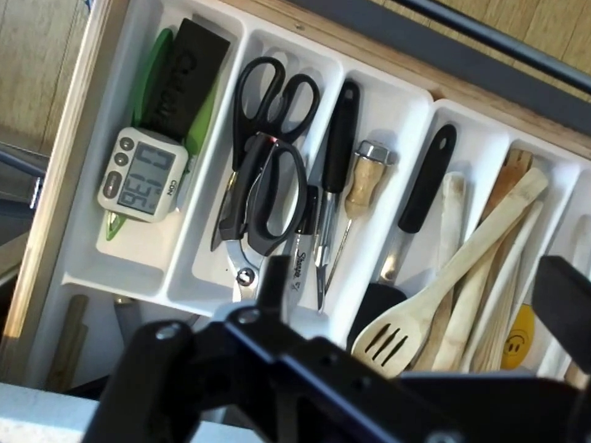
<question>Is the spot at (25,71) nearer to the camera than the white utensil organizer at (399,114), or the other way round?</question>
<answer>the white utensil organizer at (399,114)</answer>
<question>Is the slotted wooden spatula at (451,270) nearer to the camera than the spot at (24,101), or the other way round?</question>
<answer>the slotted wooden spatula at (451,270)</answer>
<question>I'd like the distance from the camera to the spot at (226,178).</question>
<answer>46.7 centimeters.</answer>
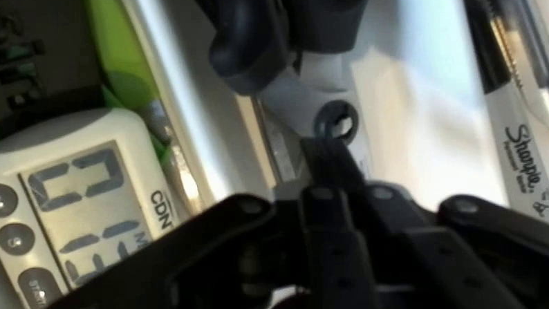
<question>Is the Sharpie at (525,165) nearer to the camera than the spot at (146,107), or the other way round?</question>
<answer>the spot at (146,107)</answer>
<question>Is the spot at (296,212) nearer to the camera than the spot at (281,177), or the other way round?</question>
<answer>the spot at (296,212)</answer>
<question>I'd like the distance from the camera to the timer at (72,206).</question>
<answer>17.2 centimeters.</answer>
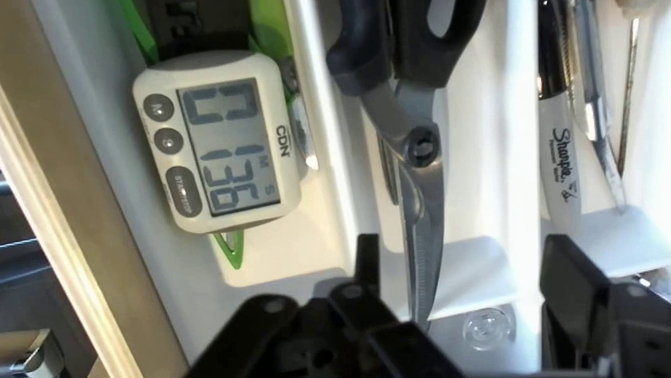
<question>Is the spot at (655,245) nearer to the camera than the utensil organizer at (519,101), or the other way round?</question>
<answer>the utensil organizer at (519,101)</answer>
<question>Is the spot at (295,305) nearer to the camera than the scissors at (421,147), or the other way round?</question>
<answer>the spot at (295,305)</answer>
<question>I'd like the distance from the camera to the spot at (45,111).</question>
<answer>18.1 centimeters.</answer>
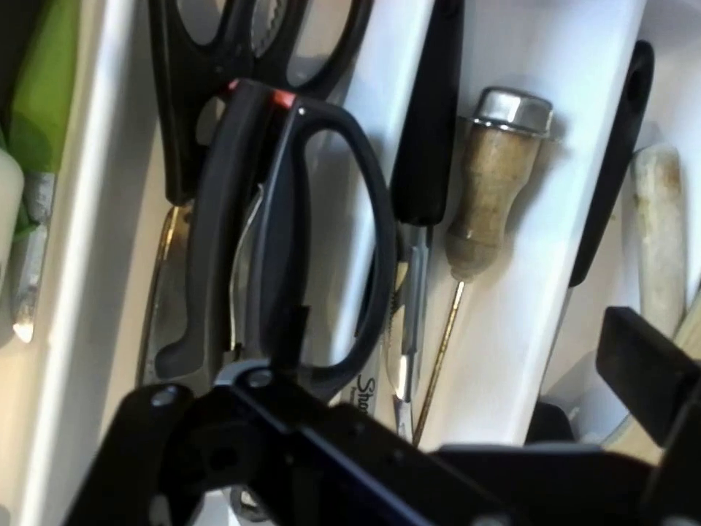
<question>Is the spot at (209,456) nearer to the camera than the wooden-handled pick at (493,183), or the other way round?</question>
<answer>the spot at (209,456)</answer>
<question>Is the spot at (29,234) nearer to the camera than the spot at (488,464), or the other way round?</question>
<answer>the spot at (488,464)</answer>
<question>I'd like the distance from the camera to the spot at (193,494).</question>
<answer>11.1 centimeters.</answer>
